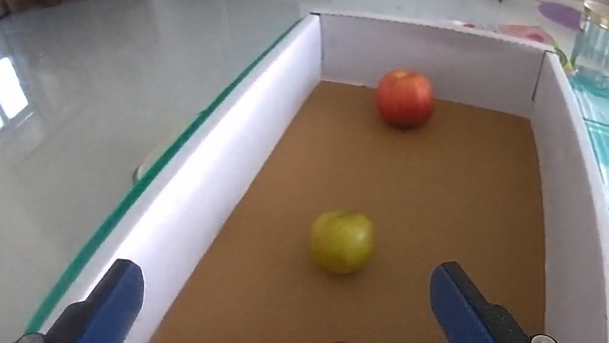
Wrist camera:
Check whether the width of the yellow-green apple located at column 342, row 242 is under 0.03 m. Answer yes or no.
No.
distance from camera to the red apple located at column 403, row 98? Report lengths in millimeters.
I'd say 380 mm.
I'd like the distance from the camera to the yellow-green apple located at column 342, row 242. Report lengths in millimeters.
It's 264 mm away.
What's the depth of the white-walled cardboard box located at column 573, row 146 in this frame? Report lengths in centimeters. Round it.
25 cm.
